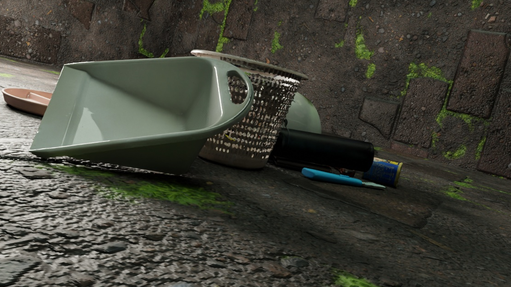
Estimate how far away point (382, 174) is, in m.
1.010
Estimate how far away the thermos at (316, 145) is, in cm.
92.0
